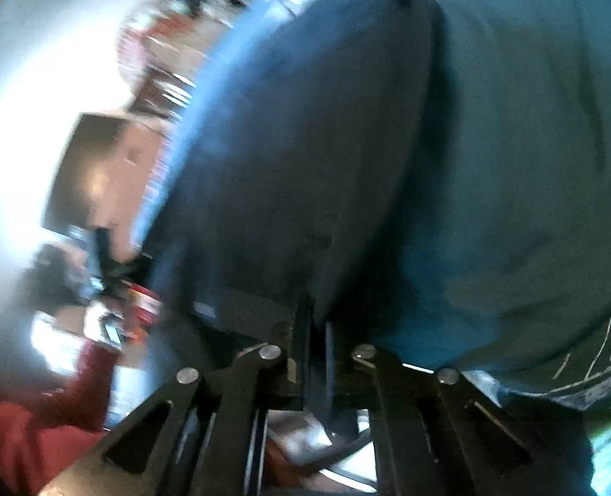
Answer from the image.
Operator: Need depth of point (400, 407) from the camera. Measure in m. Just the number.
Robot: 0.060
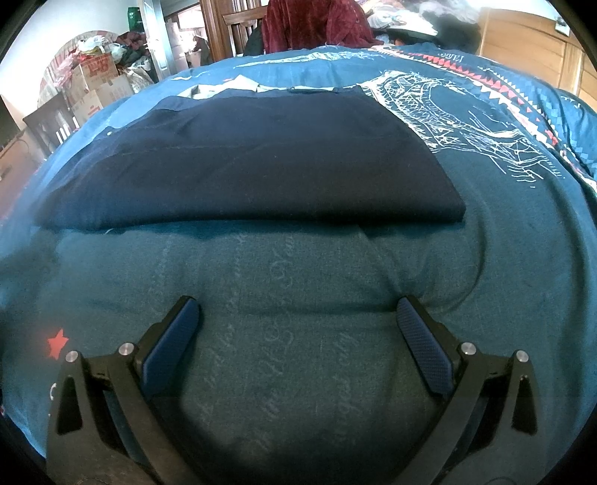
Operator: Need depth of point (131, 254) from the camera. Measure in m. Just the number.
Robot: 0.109
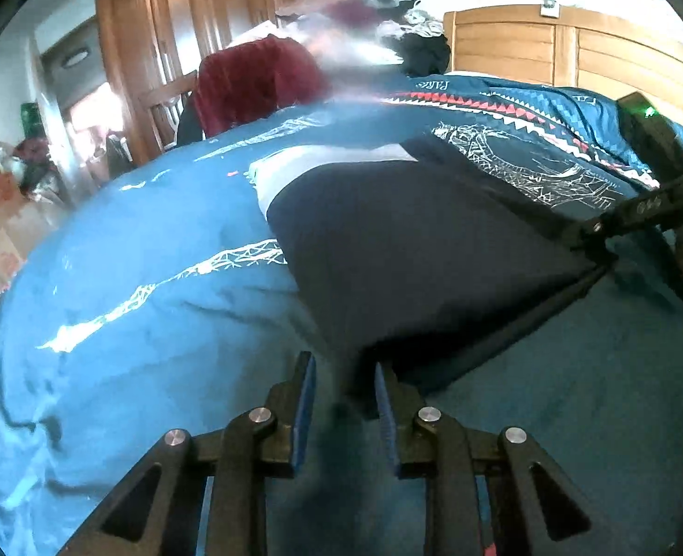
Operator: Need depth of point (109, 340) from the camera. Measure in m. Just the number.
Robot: 0.189
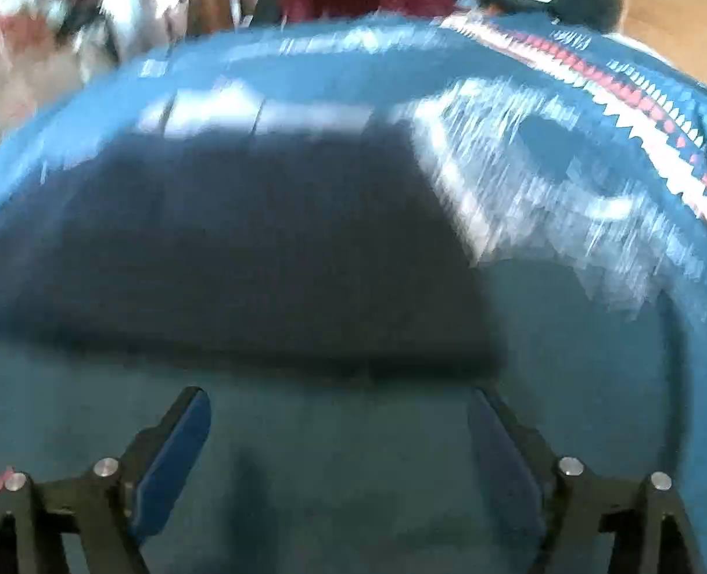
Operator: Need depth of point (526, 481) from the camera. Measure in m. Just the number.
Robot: 0.067
